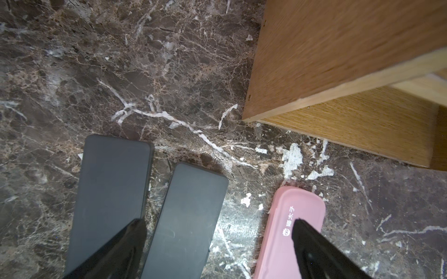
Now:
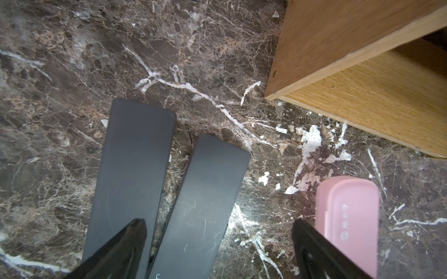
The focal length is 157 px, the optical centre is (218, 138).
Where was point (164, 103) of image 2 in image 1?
[141, 133]
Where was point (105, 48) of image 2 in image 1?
[79, 84]
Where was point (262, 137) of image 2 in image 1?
[242, 159]
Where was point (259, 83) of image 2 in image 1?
[236, 106]
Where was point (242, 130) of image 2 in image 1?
[222, 154]
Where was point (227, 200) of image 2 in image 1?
[206, 227]
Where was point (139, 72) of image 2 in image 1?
[114, 104]
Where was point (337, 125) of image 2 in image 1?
[318, 141]
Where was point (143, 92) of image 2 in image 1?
[119, 123]
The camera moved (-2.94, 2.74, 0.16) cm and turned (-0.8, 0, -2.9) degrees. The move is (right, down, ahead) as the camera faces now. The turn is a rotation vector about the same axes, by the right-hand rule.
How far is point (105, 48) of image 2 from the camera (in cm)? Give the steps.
Same point in image 1: (79, 84)
Lens distortion: small, but non-square pixels can throw off triangulation
Estimated depth ≈ 18.6 cm
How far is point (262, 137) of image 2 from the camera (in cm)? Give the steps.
Same point in image 1: (242, 159)
Lens distortion: small
Corrected for the turn = (242, 159) rotated by (0.8, 0, 2.9) degrees = (241, 158)
Parallax in x = 241 - 262 = -21 px
Pixels from centre = 241 - 218 = 23 px
Depth = (focal length * move right - pixels from centre * move ahead) / parallax = (157 * (-2.94) - 23 * 0.16) / (-21) = (-461.58 - 3.68) / (-21) = -465.26 / (-21) = 22.2 cm
